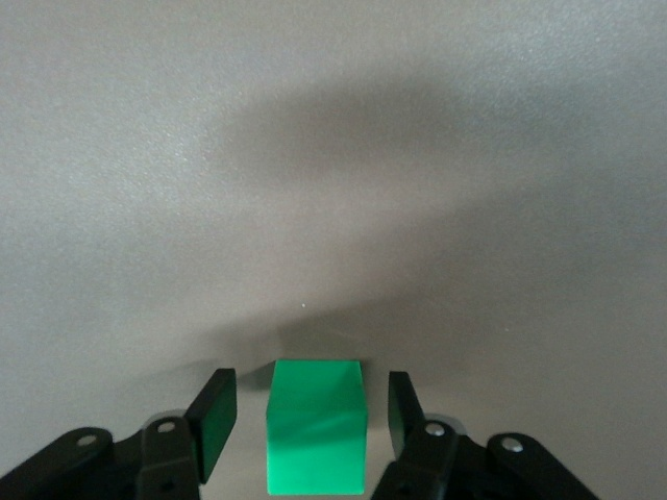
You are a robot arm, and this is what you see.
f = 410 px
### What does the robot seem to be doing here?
It seems to be lining up its gripper to grasp something on the surface, or to release it there.

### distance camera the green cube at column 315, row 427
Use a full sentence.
The estimated depth of the green cube at column 315, row 427 from the camera is 12.9 cm.

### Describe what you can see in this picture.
A bright green block sits between two black gripper fingers on a plain grey surface with soft shadows.

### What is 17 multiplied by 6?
102

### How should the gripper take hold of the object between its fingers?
Close both fingers evenly on its sides.

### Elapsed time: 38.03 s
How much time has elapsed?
38.03 seconds

